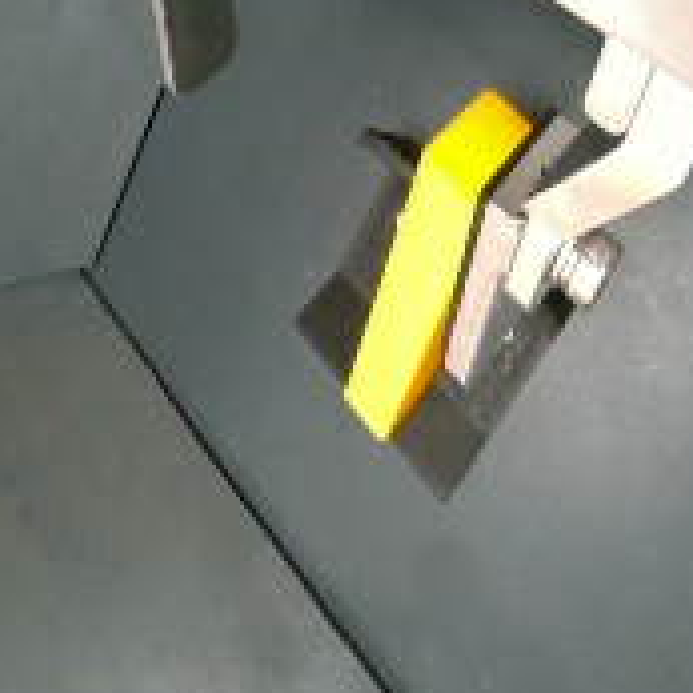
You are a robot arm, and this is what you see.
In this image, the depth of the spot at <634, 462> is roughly 35 centimetres.
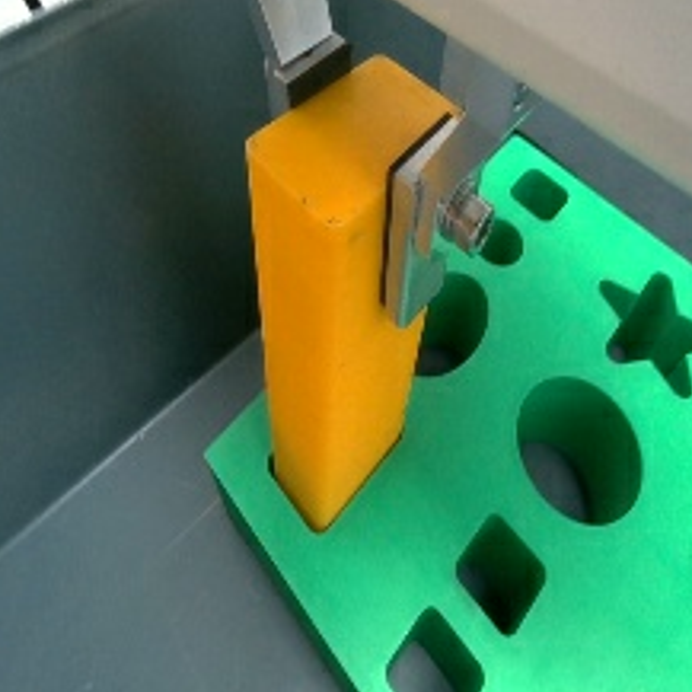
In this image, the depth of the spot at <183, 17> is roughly 21 centimetres.
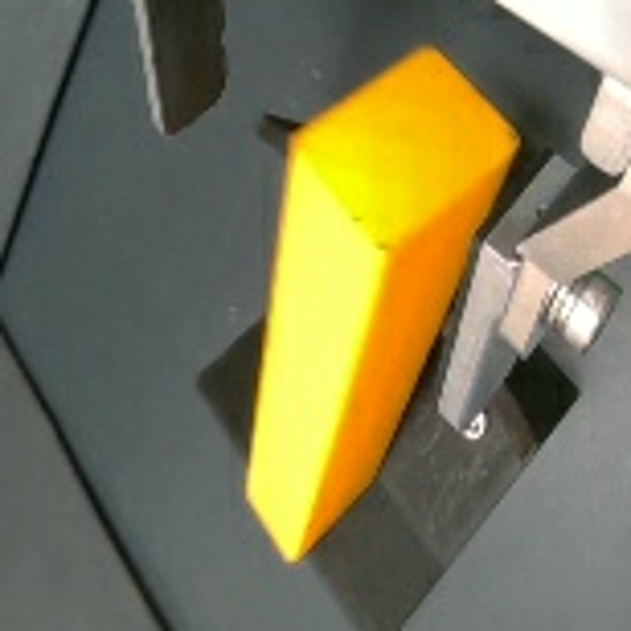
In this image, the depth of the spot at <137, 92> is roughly 35 centimetres.
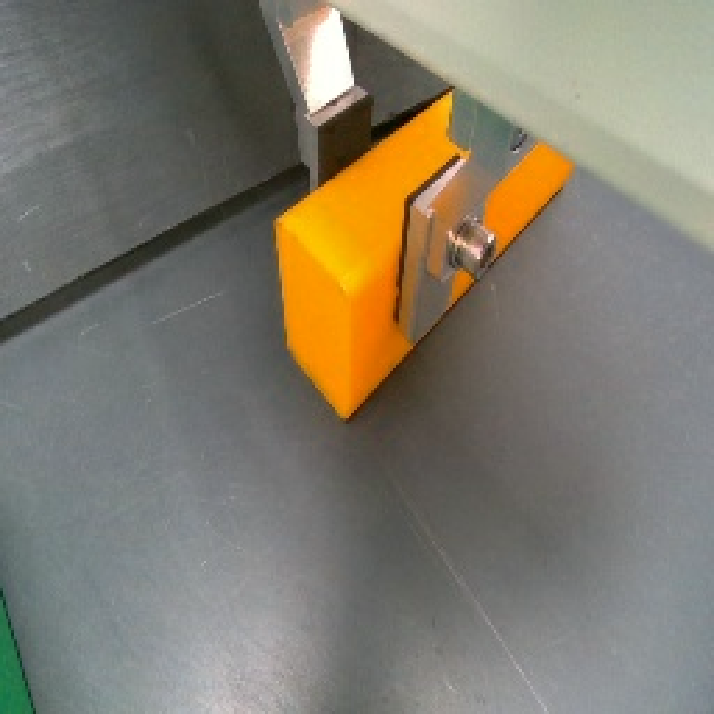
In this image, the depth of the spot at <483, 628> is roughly 12 centimetres.
